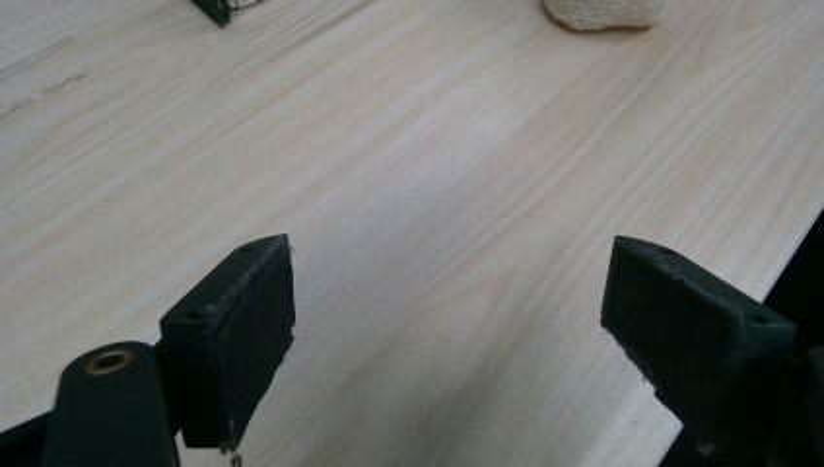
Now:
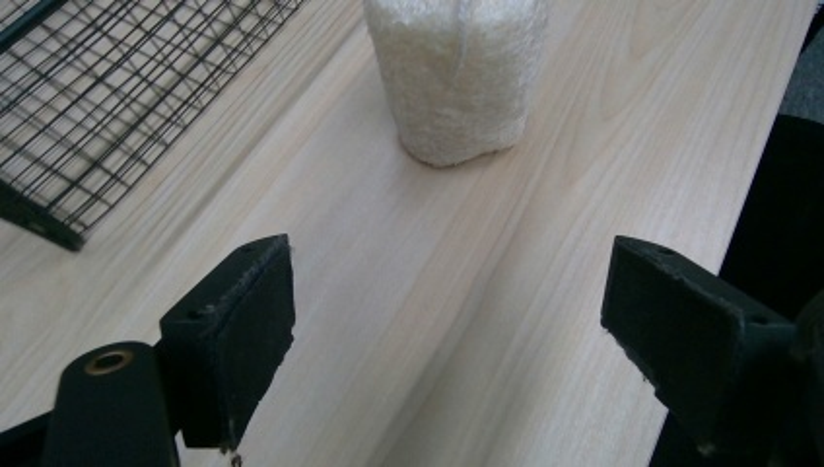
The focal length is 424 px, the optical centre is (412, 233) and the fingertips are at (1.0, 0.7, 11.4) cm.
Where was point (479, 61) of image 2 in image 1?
out of view
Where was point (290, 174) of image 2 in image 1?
[431, 10]
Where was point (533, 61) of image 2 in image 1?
out of view
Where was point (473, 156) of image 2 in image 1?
[610, 26]
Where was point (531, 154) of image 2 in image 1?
[664, 40]
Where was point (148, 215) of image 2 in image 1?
[294, 13]
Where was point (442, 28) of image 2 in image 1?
out of view
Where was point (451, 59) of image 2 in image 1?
out of view
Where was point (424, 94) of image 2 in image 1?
out of view
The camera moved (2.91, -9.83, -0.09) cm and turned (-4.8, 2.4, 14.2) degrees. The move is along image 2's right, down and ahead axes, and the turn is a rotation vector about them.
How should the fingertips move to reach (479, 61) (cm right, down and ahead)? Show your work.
Same point in image 1: out of view, so can't triangulate
Depth by eye ≈ 13.0 cm
Right of the camera = (x − centre x) × depth ÷ focal length = (479 − 412) × 13.0 ÷ 424 = 2.1 cm
Down from the camera = (y − centre y) × depth ÷ focal length = (61 − 233) × 13.0 ÷ 424 = -5.3 cm
From the fingertips = (right, down, depth) − fingertips = (2.1, -5.3, 13.0) − (1.0, 0.7, 11.4) = (1.1, -6.0, 1.6) cm
Would the fingertips close on that exact spot? no
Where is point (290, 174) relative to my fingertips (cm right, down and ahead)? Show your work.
Same point in image 1: (431, 10)
Lens distortion: small
With the camera's turn undone = (431, 10) rotated by (4.8, -2.4, -14.2) degrees = (351, -33)
Shift in y = -33 − 174 = -207 px
Pixels from centre = -33 − 233 = -266 px
Depth = (focal length × move down − pixels from centre × move ahead) ÷ shift = (424 × (-9.83) − (-266) × (-0.09)) ÷ (-207) = (-4167.92 − 23.94) ÷ (-207) = -4191.86 ÷ (-207) = 20.3 cm
Right of the camera = (x − centre x) × depth ÷ focal length = (290 − 412) × 20.3 ÷ 424 = -5.8 cm
Down from the camera = (y − centre y) × depth ÷ focal length = (174 − 233) × 20.3 ÷ 424 = -2.8 cm
From the fingertips = (right, down, depth) − fingertips = (-5.8, -2.8, 20.3) − (1.0, 0.7, 11.4) = (-6.8, -3.5, 8.9) cm
Would the fingertips close on that exact spot? no
